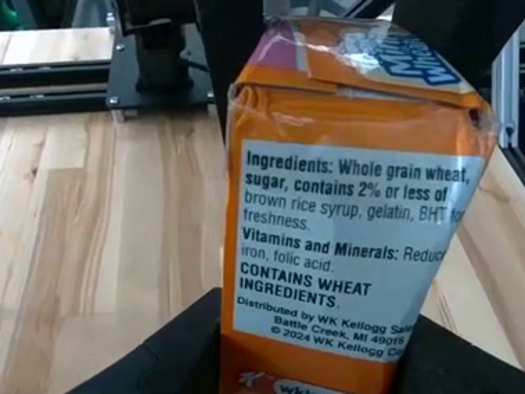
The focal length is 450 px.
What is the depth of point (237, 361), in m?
0.084
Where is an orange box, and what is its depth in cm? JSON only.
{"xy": [360, 136], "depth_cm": 6.2}
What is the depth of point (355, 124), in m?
0.062
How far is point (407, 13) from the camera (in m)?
0.090
